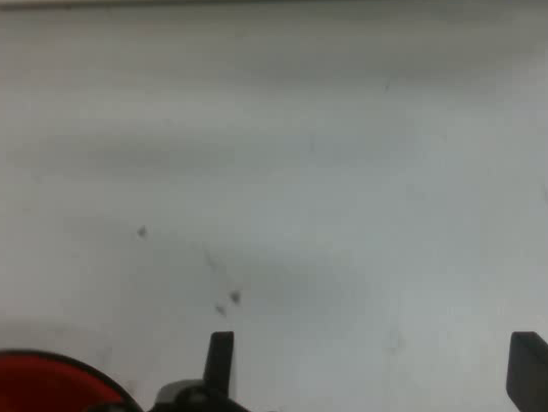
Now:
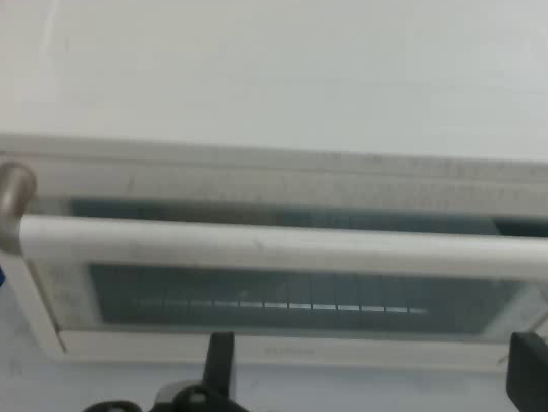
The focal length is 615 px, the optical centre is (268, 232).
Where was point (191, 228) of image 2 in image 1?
out of view
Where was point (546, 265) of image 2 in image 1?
out of view
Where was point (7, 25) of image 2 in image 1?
out of view
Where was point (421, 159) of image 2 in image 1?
out of view
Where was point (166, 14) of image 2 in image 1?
out of view
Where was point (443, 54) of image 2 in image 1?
out of view
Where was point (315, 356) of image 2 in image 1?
out of view
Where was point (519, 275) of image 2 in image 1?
out of view
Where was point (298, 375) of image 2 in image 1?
[292, 21]
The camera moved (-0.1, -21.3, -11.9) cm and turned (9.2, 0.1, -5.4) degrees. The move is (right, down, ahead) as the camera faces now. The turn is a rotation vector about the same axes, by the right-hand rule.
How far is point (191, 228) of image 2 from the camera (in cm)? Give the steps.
Same point in image 1: out of view, so can't triangulate
Depth by eye ≈ 32.0 cm
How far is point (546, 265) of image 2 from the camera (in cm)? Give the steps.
Same point in image 1: out of view, so can't triangulate
Depth by eye ≈ 33.0 cm
